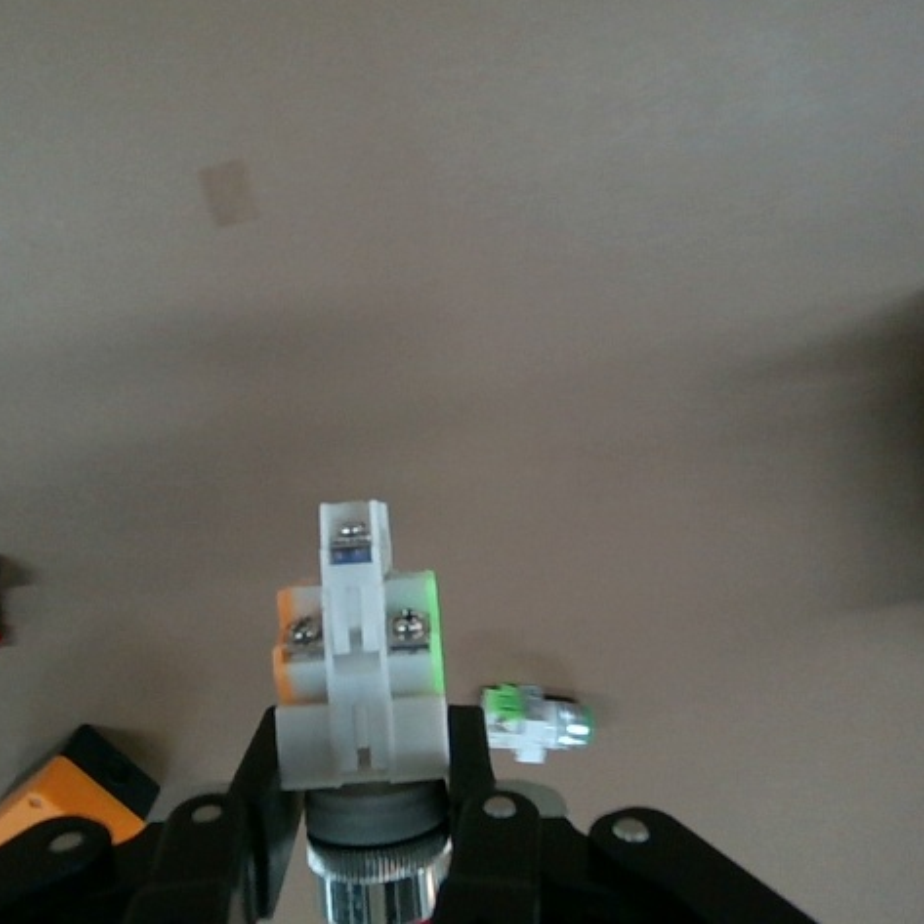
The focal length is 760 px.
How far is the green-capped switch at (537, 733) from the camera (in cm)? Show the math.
True size ≈ 4.4 cm
Edge pixels: (537, 686), (537, 762)
Size in the image = 762 - 686 = 76 px
Distance from the camera = focal length × true size / size in the image = 760 × 4.4 / 76 = 44.0 cm
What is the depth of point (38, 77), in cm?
37.0
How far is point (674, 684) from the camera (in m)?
0.471
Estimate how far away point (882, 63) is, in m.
0.361
